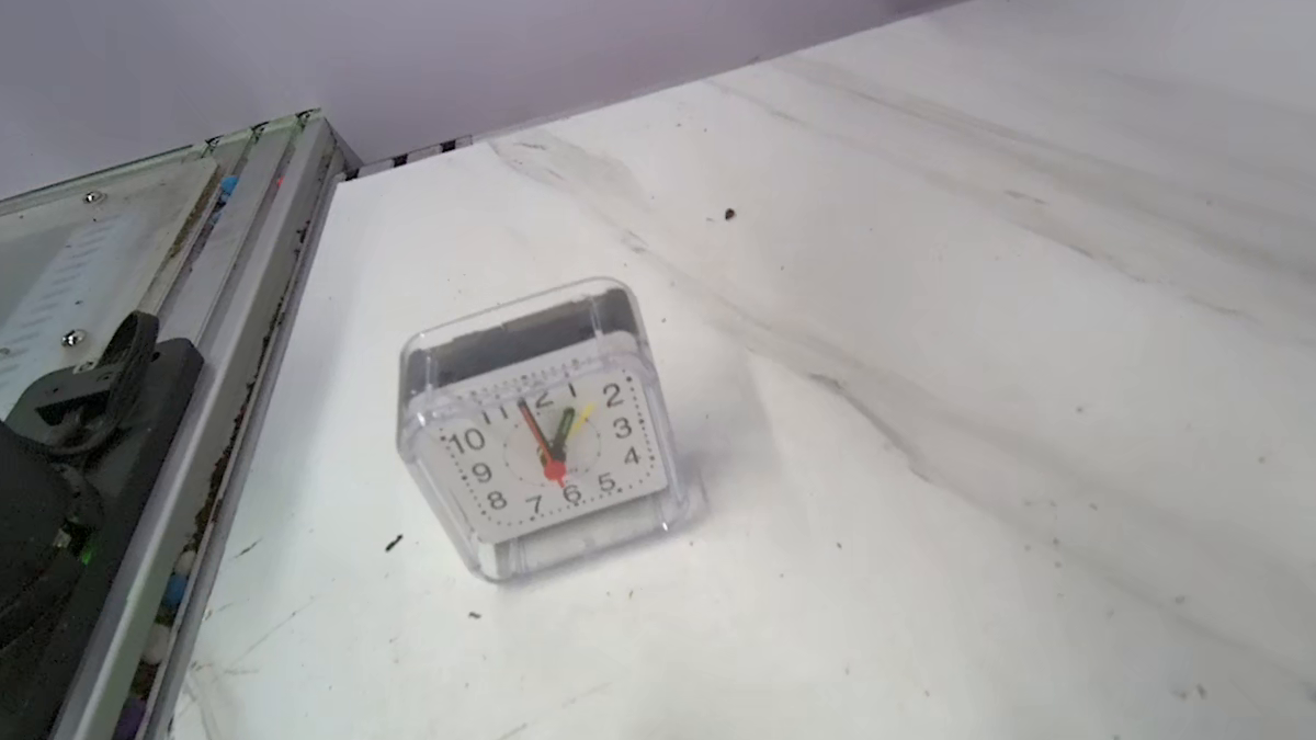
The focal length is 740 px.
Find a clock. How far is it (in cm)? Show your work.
Position in the image: (531, 407)
Edges: (496, 307), (572, 559)
Apparent span = √((572 − 496)² + (559 − 307)²) = 263 px
Physical span ≈ 6.4 cm
Depth = focal length × physical span / apparent span = 740 × 6.4 / 263 = 18.0 cm
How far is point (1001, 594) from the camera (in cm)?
16.7
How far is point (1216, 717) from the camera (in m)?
0.142
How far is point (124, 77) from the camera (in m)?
0.431
